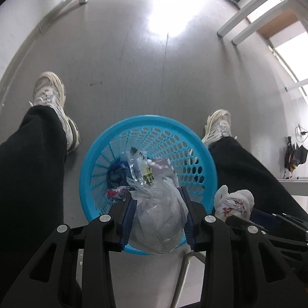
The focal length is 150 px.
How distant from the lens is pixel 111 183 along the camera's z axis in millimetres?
448

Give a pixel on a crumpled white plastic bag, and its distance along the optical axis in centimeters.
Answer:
(160,213), 8.9 centimeters

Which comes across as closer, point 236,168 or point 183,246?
point 236,168

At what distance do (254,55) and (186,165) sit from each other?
1.414 meters

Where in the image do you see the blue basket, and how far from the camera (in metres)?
[98,151], 0.244 metres

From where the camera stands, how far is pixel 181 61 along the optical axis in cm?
60.7

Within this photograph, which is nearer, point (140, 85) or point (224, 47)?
point (140, 85)

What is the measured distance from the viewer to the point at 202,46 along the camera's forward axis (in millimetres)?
671

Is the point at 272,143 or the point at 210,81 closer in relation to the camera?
the point at 210,81

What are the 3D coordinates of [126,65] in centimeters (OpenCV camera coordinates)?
(-11.4, -36.8, 52.2)

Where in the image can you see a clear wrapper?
(138, 165)

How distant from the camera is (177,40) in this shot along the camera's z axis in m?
0.619

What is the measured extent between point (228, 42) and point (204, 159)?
111.5 cm

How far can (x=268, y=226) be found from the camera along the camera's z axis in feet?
0.413

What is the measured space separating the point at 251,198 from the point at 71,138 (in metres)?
0.456

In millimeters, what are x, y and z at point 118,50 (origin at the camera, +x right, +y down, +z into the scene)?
(-160, -460, 516)

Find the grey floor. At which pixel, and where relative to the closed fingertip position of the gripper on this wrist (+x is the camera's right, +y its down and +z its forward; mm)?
(120,71), offset (-140, -375, 382)

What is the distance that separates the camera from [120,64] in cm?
51.4

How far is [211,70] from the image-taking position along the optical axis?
661mm

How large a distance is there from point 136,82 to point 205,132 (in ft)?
1.114

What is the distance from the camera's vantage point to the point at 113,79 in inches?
19.74
